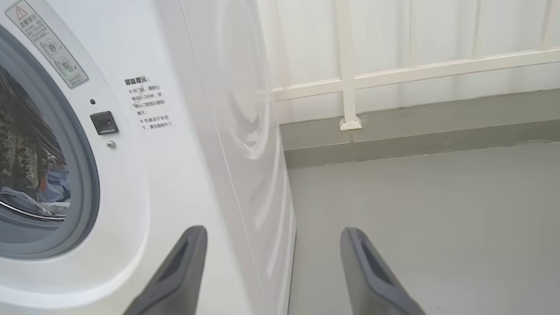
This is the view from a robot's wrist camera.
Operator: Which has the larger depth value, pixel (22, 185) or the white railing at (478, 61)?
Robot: the white railing at (478, 61)
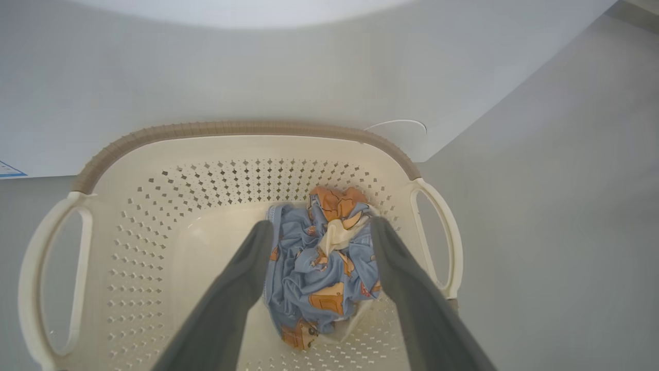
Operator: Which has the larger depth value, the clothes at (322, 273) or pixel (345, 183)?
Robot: pixel (345, 183)
